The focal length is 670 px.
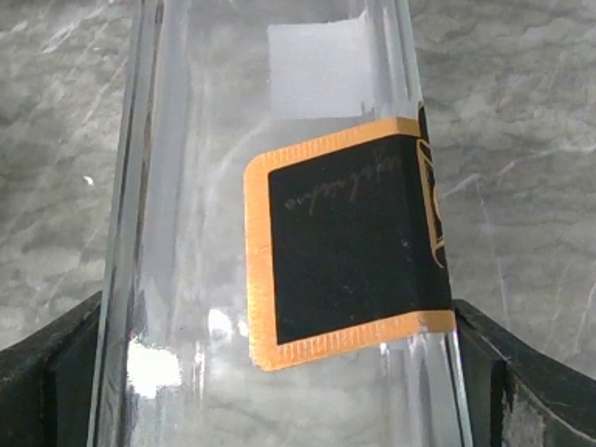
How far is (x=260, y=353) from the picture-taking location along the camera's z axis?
0.366ft

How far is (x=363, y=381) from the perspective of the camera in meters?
0.11

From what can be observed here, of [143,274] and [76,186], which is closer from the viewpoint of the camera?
[143,274]

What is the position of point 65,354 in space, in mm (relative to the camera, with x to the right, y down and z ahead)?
(-39, 22, 113)

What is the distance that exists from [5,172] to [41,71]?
0.160 feet

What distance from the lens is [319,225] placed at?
0.395ft

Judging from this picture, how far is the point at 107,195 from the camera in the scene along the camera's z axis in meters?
0.29

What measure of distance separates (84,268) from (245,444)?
19.2cm

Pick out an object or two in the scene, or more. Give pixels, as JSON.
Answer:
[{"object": "clear wine bottle", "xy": [265, 96]}]

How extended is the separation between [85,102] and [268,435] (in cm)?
22.8

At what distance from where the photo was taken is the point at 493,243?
9.98 inches

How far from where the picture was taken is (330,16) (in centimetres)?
14.2

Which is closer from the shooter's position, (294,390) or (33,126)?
(294,390)

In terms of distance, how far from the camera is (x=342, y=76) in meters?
0.14

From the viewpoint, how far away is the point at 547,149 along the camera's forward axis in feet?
0.85

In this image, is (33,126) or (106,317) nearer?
(106,317)

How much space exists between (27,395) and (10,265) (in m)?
0.21

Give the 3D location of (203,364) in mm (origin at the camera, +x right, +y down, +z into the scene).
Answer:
(-16, 24, 113)
